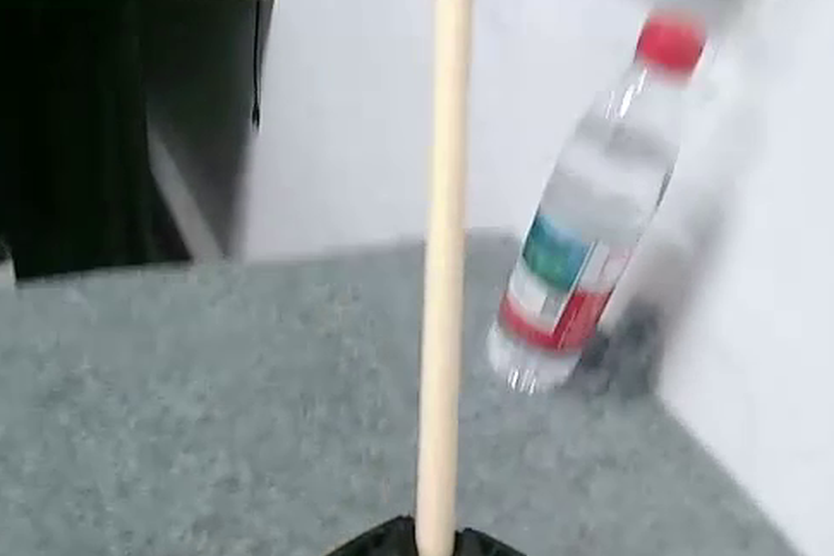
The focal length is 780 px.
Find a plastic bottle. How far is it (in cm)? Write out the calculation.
Location: (611, 177)
Endpoints: (508, 383), (687, 23)
Span in pixels = √((687 − 508)² + (383 − 23)²) = 402 px
Actual span ≈ 22.6 cm
Depth = focal length × actual span ÷ span in pixels = 780 × 22.6 ÷ 402 = 43.9 cm
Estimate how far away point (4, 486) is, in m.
0.37
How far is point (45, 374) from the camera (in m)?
0.43
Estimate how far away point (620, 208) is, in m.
0.41
